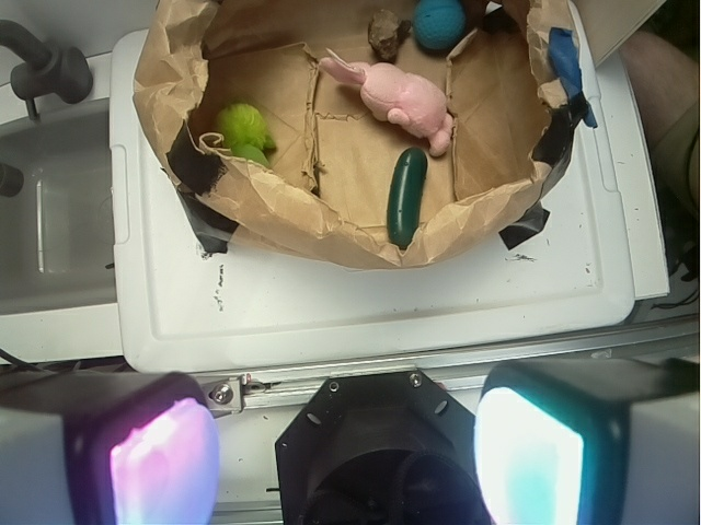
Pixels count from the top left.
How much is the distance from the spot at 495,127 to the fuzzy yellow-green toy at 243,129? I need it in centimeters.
It's about 19.7 cm.
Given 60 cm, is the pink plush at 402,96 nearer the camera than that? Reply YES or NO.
YES.
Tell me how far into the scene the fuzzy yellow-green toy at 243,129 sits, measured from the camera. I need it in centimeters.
25.9 cm from the camera.
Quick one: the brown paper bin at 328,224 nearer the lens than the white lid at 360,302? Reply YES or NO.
YES.
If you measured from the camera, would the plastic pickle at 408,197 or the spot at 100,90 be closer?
The plastic pickle at 408,197 is in front.
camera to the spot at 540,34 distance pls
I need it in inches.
7.1 in.
